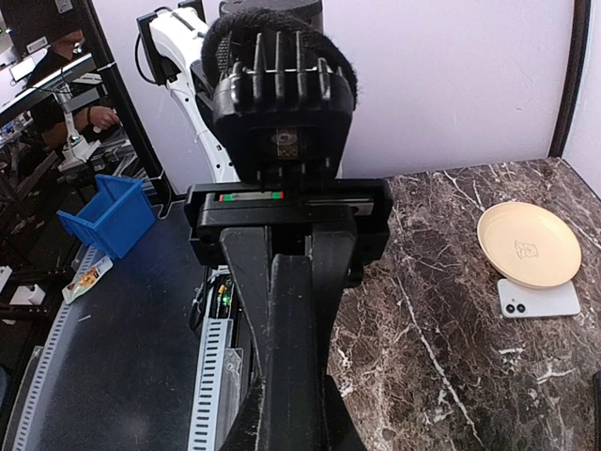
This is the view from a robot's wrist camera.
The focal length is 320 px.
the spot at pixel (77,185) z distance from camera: 1108 mm
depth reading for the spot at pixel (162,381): 416 mm
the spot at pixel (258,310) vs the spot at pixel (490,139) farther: the spot at pixel (490,139)
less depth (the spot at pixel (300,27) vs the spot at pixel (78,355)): the spot at pixel (300,27)
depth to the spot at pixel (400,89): 580 mm
